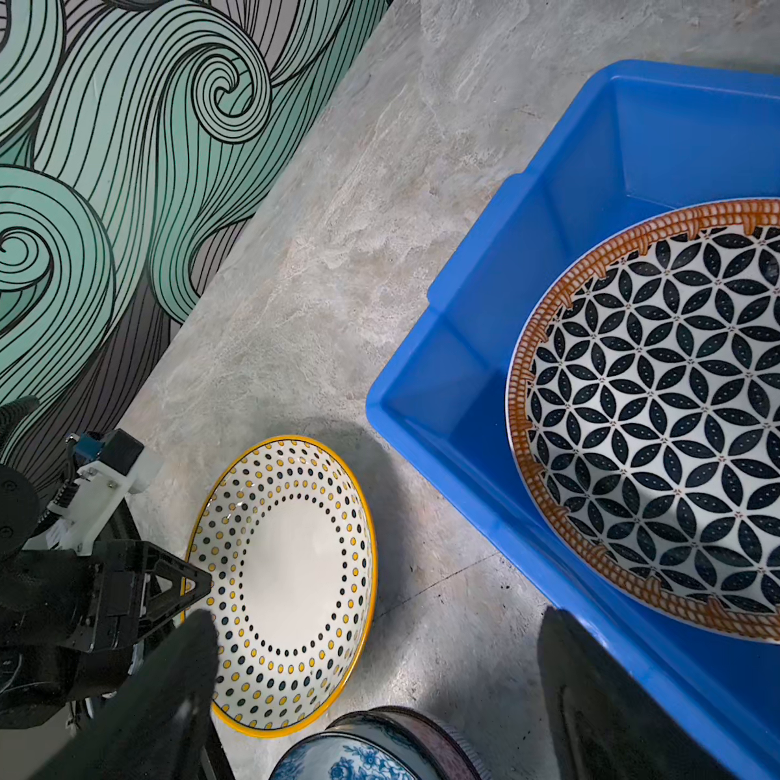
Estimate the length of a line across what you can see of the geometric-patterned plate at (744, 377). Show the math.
True size: about 20.0 cm
Edges: (743, 200), (743, 636)
Apparent size = 636 - 200 = 436 px
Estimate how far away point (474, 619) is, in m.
0.29
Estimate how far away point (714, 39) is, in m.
0.33
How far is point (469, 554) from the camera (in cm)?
30.6
